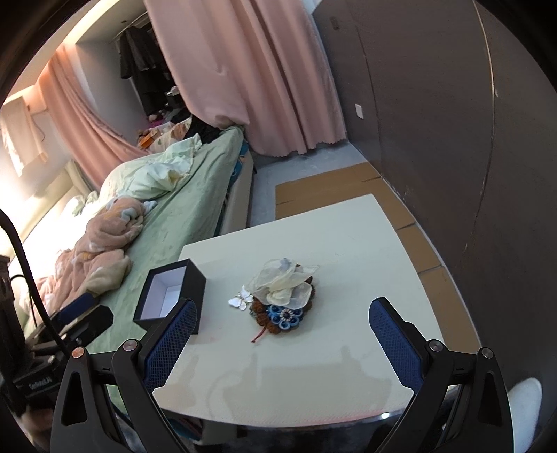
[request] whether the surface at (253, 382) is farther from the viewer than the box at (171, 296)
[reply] no
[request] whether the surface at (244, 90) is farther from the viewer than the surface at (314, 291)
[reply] yes
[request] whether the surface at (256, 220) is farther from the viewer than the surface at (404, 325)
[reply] yes
